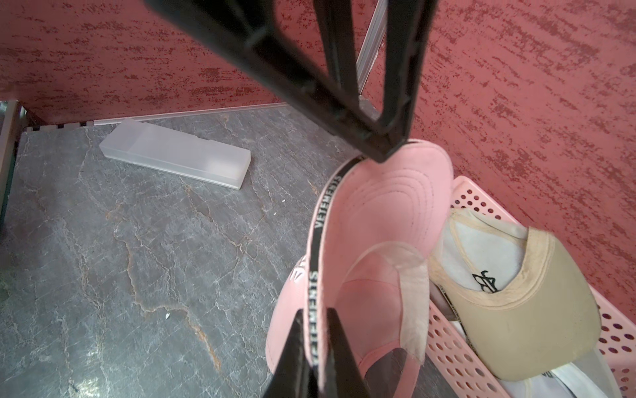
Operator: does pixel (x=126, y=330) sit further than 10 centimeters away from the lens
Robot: yes
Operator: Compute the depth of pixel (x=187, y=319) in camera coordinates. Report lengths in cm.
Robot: 26.1 centimeters.
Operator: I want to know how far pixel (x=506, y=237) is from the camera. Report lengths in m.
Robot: 0.366 meters from the camera.
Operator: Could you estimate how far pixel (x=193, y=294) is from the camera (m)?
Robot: The camera is 0.278 meters from pixel (x=193, y=294).
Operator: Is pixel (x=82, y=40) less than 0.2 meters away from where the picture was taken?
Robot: no
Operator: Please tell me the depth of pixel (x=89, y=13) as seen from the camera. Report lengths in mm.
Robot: Its depth is about 339 millimeters.
